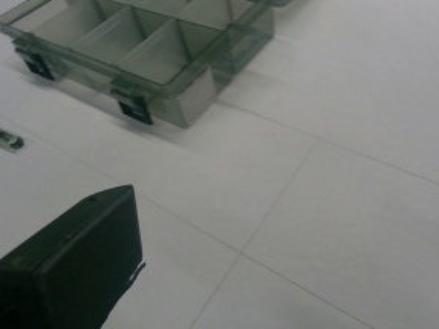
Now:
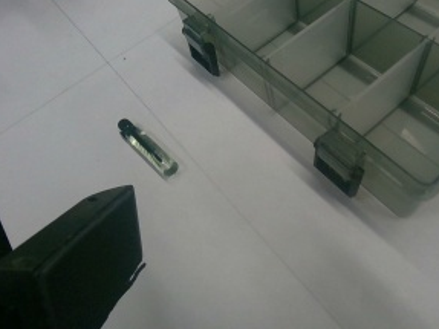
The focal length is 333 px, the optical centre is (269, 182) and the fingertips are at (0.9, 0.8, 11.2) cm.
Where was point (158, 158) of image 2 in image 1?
[5, 138]
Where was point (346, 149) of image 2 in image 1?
[124, 84]
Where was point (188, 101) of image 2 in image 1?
[31, 101]
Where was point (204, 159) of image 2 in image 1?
[45, 133]
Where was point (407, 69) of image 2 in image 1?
[169, 40]
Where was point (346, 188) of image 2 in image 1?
[144, 119]
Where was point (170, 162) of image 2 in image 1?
[15, 139]
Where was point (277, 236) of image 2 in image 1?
[102, 163]
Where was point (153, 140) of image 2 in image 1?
[1, 129]
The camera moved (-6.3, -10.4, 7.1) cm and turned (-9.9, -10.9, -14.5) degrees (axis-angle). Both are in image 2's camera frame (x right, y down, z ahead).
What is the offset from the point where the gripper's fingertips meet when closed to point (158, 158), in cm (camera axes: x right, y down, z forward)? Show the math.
Match in image 1: (5, 138)
Lens distortion: small
With the camera's turn undone = (5, 138) rotated by (9.9, 10.9, 14.5) degrees = (109, 33)
Disparity in y = 33 − 158 = -125 px
Pixels from centre = 33 − 182 = -149 px
Depth = (focal length × move down − pixels from centre × move ahead) / disparity = (333 × (-10.4) − (-149) × 7.1) / (-125) = (-3463.2 − (-1057.9)) / (-125) = -2405.3 / (-125) = 19.2 cm
Right of the camera = (x − centre x) × depth / focal length = (158 − 269) × 19.2 / 333 = -6.4 cm
Down from the camera = (y − centre y) × depth / focal length = (158 − 182) × 19.2 / 333 = -1.4 cm
From the fingertips = (right, down, depth) − fingertips = (-6.4, -1.4, 19.2) − (0.9, 0.8, 11.2) = (-7.3, -2.2, 8.0) cm
Between the fingers? no
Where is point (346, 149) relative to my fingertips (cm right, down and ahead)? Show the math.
Match in image 1: (124, 84)
Lens distortion: small
With the camera's turn undone = (124, 84) rotated by (9.9, 10.9, 14.5) degrees = (222, -1)
Disparity in y = -1 − 149 = -150 px
Pixels from centre = -1 − 182 = -183 px
Depth = (focal length × move down − pixels from centre × move ahead) / disparity = (333 × (-10.4) − (-183) × 7.1) / (-150) = (-3463.2 − (-1299.3)) / (-150) = -2163.9 / (-150) = 14.4 cm
Right of the camera = (x − centre x) × depth / focal length = (346 − 269) × 14.4 / 333 = 3.3 cm
Down from the camera = (y − centre y) × depth / focal length = (149 − 182) × 14.4 / 333 = -1.4 cm
From the fingertips = (right, down, depth) − fingertips = (3.3, -1.4, 14.4) − (0.9, 0.8, 11.2) = (2.4, -2.2, 3.2) cm
Between the fingers? no
